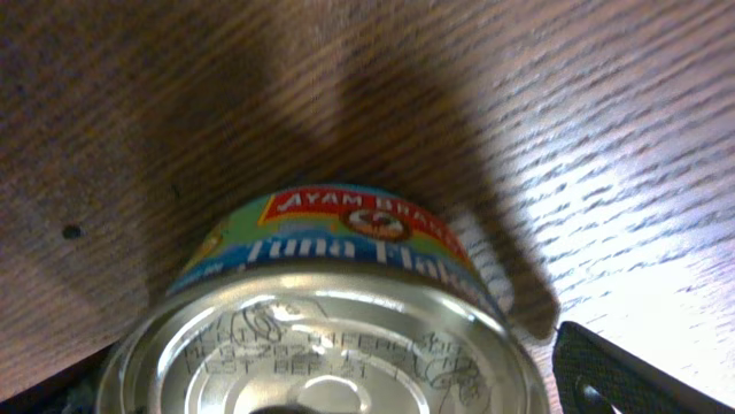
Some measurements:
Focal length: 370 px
<question>How big is the gap between the gripper tips and the tuna can? Give it in metres. No need to be exact.</question>
<answer>0.04</answer>
